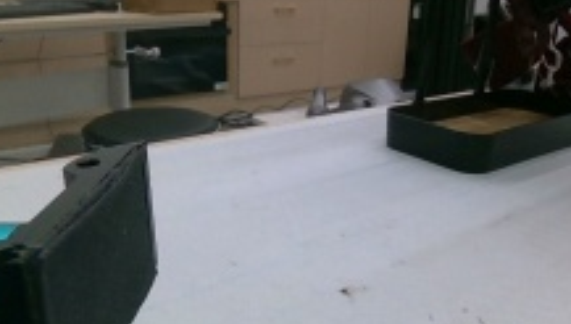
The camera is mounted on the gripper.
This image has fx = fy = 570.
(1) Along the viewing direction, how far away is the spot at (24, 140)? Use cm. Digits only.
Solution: 232
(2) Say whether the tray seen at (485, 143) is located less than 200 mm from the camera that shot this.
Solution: nope
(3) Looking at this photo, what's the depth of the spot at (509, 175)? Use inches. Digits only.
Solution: 16
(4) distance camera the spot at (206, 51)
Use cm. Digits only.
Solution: 290
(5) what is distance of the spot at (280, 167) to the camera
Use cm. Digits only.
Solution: 42
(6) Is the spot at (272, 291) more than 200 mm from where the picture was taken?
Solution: yep
